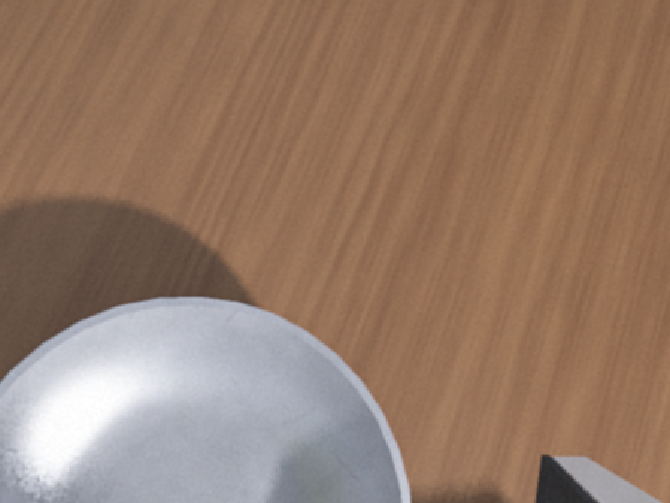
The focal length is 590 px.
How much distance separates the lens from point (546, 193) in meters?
0.281

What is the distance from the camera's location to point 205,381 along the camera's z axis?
0.210m

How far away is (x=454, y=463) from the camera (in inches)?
9.37

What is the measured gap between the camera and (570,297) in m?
0.271

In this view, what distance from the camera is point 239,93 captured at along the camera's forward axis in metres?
0.249

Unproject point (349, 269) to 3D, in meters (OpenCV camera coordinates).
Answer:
(0.006, 0.008, 0.245)

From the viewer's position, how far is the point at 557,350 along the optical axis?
263 millimetres

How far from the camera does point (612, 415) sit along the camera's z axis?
26.3 centimetres

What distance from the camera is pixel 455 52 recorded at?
28.4 centimetres

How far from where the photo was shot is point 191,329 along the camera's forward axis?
199 millimetres
